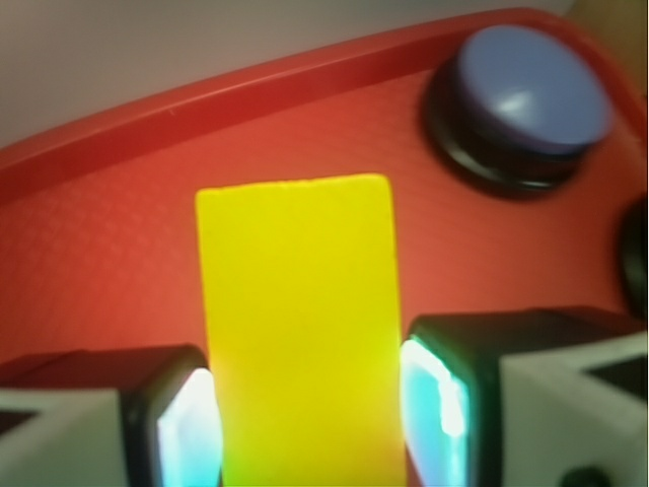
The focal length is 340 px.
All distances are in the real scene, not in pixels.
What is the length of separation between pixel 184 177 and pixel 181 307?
58 mm

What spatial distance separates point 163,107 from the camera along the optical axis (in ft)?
0.458

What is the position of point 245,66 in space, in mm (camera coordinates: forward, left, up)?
(149, 28, 83)

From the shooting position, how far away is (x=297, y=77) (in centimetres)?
15.1

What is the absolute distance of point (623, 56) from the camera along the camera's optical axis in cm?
17.9

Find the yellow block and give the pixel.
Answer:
(298, 325)

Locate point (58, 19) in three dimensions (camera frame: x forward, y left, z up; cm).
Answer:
(10.3, 8.7, 7.9)

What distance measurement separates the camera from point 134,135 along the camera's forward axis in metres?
0.141

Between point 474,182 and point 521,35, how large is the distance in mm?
71

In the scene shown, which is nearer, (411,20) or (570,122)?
(570,122)

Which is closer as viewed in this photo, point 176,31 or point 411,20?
point 176,31

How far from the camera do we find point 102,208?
0.462 feet

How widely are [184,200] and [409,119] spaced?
0.112 m

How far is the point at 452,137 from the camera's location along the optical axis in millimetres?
142

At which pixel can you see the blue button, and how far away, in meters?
(527, 95), 0.128 meters

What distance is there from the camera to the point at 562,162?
13.3 centimetres

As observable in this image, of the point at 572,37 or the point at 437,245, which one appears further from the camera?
the point at 572,37

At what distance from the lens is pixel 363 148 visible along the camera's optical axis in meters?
0.155

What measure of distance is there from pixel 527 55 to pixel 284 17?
106 millimetres
